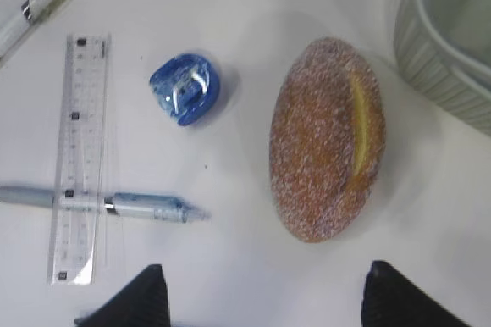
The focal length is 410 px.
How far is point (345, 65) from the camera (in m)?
0.22
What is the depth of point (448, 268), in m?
0.26
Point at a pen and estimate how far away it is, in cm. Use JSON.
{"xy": [105, 204], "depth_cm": 26.8}
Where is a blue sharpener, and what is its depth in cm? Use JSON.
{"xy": [186, 87], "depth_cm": 25.6}
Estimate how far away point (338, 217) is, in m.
0.23
